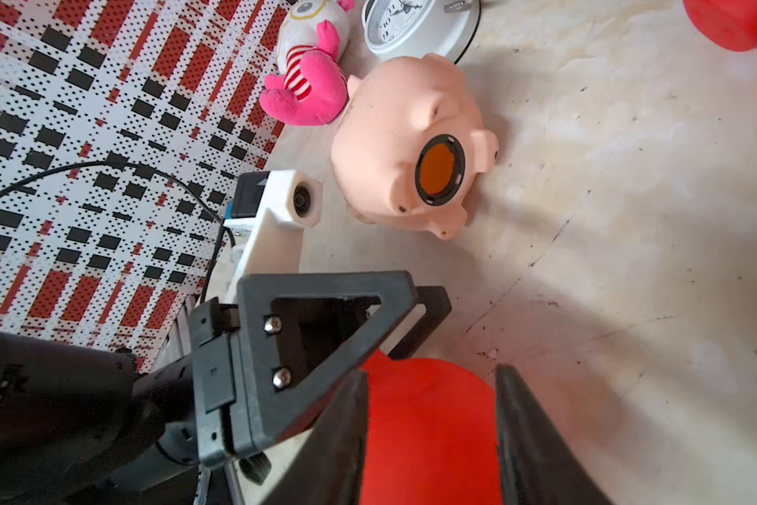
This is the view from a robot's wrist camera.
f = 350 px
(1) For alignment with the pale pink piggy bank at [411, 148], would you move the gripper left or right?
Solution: left
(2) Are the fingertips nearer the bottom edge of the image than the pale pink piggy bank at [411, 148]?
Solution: yes
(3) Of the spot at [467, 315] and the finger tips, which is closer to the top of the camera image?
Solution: the spot at [467, 315]
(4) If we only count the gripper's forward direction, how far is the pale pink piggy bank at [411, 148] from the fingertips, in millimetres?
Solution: 138 millimetres
